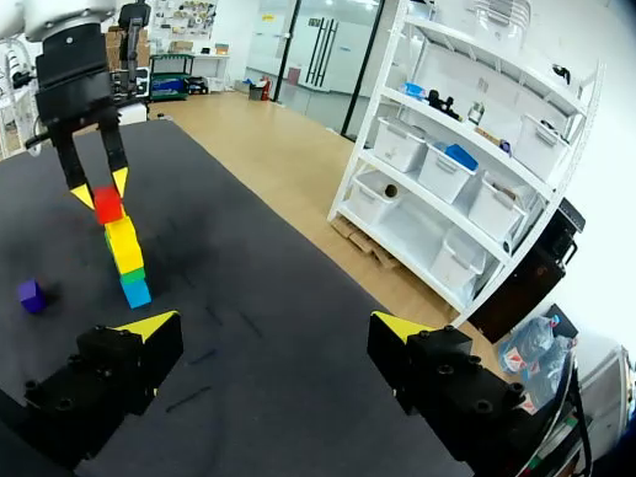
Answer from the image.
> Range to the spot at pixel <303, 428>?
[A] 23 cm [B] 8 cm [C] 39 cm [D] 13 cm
[A] 23 cm
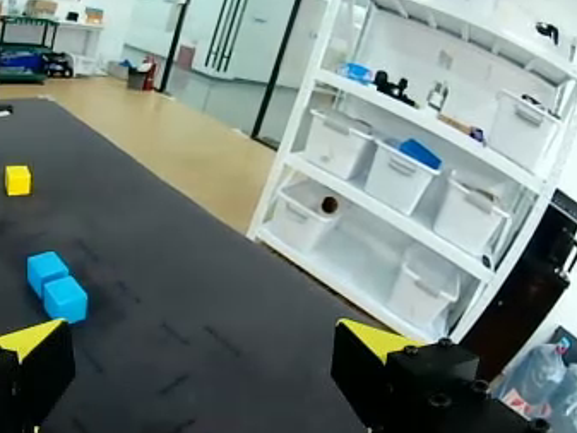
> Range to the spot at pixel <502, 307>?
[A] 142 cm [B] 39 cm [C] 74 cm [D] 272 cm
[A] 142 cm
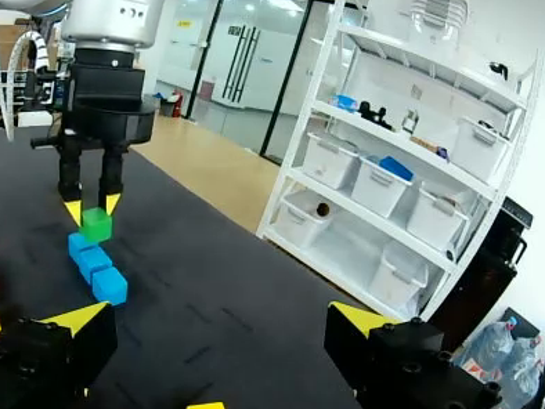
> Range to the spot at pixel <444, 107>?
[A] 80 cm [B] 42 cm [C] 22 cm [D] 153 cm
[D] 153 cm
